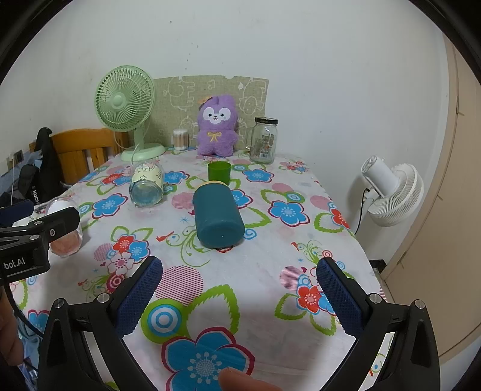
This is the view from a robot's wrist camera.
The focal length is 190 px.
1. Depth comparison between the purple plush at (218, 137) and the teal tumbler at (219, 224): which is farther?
The purple plush
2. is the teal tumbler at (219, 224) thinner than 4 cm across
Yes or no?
No
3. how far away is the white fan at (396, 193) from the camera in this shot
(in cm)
50.0 cm
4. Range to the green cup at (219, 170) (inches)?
15.5 in
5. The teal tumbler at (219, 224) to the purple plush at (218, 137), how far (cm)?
41.8 cm
